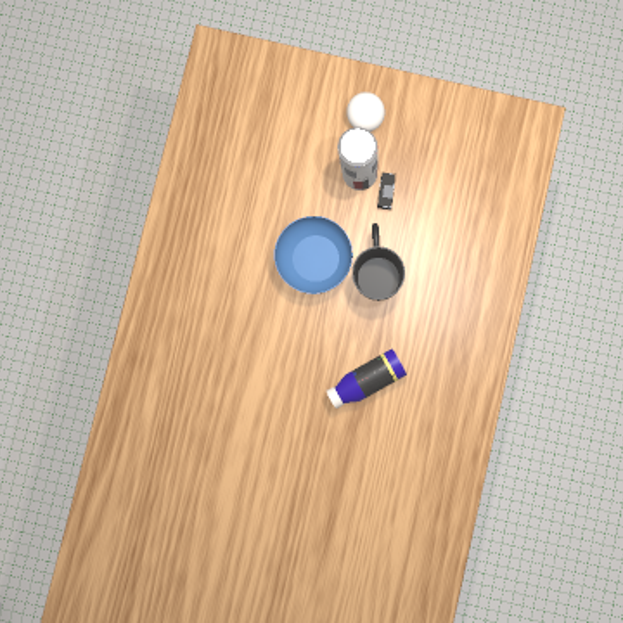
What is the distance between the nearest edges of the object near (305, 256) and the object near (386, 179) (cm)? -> 7 centimeters
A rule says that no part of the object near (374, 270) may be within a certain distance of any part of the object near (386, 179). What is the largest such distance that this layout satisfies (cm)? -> 3 centimeters
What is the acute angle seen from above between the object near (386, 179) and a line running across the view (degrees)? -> 82 deg
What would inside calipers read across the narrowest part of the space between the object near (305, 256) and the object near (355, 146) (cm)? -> 6 centimeters
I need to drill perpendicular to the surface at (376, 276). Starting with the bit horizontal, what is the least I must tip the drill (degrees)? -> 90 deg
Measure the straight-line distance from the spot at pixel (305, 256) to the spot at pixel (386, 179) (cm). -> 17 centimeters
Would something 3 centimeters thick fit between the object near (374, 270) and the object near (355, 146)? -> yes
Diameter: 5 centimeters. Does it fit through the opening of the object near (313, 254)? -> yes
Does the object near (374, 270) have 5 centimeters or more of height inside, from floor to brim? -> yes
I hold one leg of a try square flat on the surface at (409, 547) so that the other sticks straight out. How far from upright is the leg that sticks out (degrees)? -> 0 deg
